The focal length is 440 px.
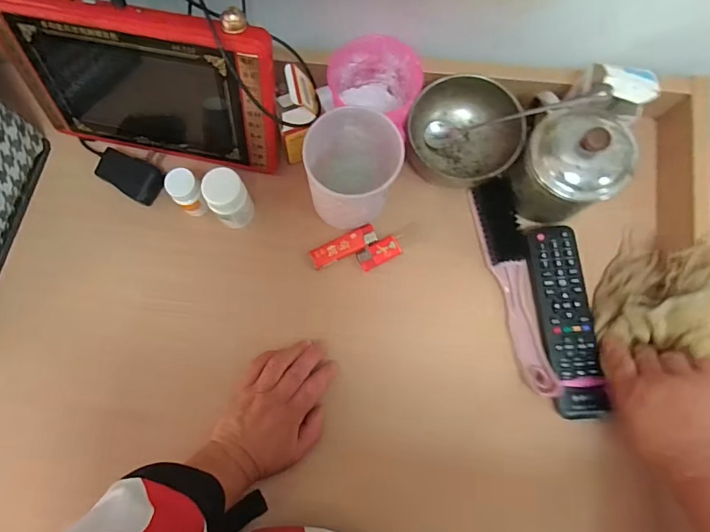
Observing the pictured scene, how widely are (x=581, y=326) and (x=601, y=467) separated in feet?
0.46

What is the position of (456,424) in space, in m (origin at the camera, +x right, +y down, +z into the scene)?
(0.104, 0.167, 0.471)

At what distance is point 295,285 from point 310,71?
0.755 ft

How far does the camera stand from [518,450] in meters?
0.46

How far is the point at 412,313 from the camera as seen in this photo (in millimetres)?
499

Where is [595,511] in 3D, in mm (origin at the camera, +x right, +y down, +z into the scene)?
(232, 241, 454)

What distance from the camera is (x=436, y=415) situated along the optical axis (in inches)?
18.70

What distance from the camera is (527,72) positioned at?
0.52m

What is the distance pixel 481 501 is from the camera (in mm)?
446

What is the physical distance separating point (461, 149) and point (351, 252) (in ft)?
0.56

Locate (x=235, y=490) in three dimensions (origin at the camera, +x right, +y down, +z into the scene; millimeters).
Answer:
(-110, 207, 387)

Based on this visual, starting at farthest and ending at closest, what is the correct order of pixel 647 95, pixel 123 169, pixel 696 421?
pixel 123 169 > pixel 647 95 > pixel 696 421

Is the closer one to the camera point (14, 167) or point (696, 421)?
point (696, 421)

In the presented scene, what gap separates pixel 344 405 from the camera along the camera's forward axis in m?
0.47

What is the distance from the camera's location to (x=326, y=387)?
45.5 cm

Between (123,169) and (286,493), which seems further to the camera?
(123,169)

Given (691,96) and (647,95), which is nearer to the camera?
(647,95)

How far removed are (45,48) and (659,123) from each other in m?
0.70

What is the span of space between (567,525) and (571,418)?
10.3 centimetres

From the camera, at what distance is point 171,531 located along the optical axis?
302mm

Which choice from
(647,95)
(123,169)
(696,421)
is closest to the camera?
(696,421)

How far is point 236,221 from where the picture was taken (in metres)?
0.48

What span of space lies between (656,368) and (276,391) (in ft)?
1.13
